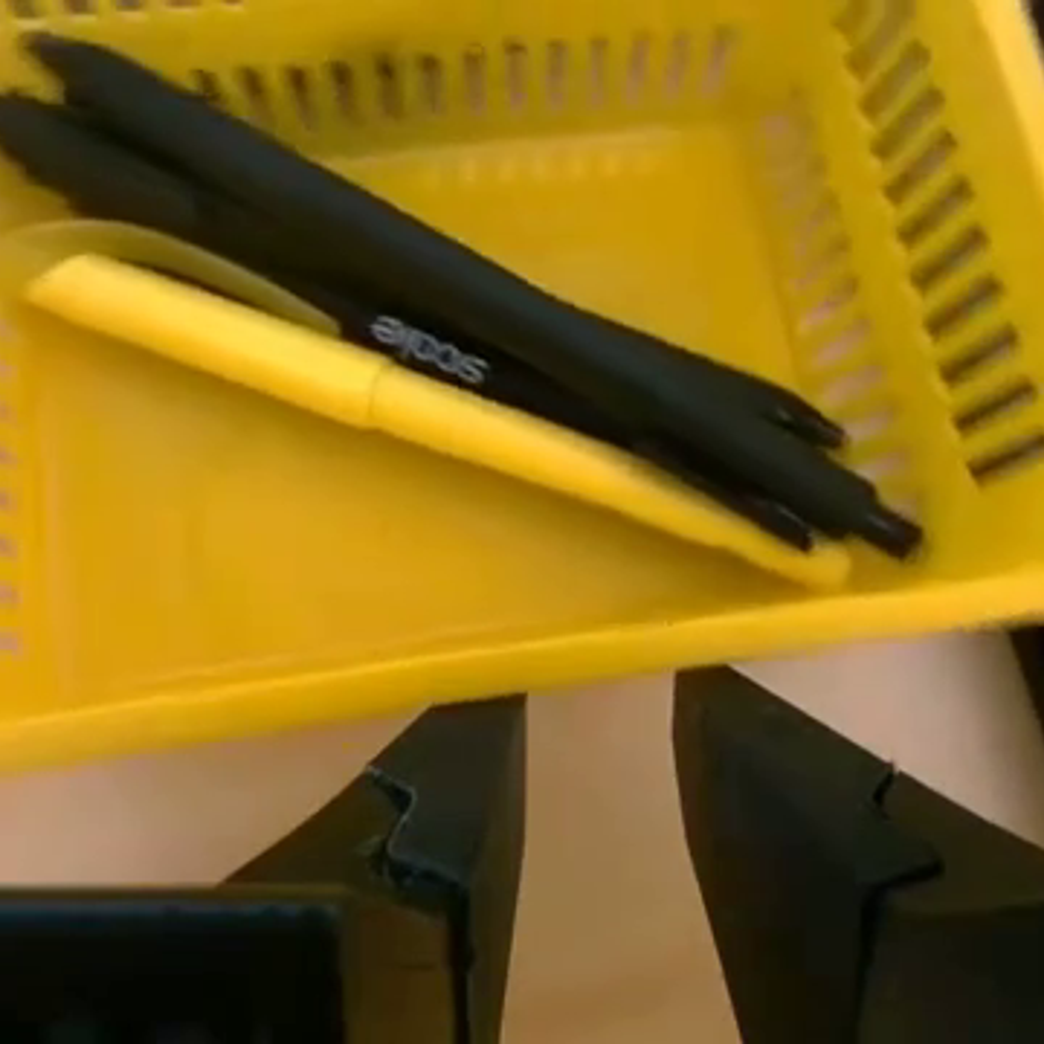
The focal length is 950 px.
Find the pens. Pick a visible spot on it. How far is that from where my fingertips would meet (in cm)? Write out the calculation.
Where the fingertips would meet: pixel (617, 690), depth ≈ 10.9 cm
Pens: pixel (442, 305), depth ≈ 14.0 cm
Ahead = object depth − fingertip depth = 14.0 − 10.9 = 3.1 cm
Right of the fingertips ≈ -2.3 cm
Down from the fingertips ≈ -5.2 cm
Distance = √(ahead² + right² + down²) = √(3.1² + (-2.3)² + (-5.2)²) = 6.5 cm
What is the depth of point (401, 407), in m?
0.14
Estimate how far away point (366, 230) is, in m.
0.14
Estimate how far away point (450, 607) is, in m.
0.15
